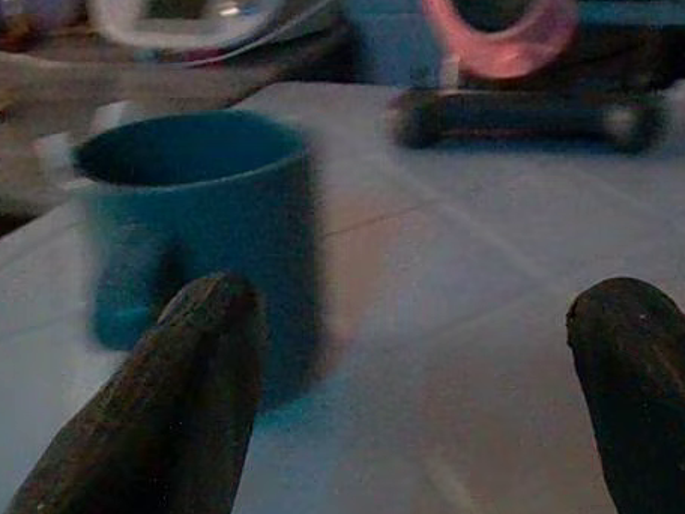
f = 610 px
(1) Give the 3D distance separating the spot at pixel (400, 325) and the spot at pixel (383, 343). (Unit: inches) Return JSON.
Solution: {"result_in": 0.6}
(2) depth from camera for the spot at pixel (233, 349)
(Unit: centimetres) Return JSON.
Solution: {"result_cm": 8.5}
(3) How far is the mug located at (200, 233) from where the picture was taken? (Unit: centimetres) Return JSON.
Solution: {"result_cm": 17.1}
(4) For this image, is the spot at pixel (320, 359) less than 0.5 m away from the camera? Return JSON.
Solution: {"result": true}
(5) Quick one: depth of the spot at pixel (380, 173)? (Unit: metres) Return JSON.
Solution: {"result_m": 0.433}
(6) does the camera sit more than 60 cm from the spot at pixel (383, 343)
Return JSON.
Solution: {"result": false}
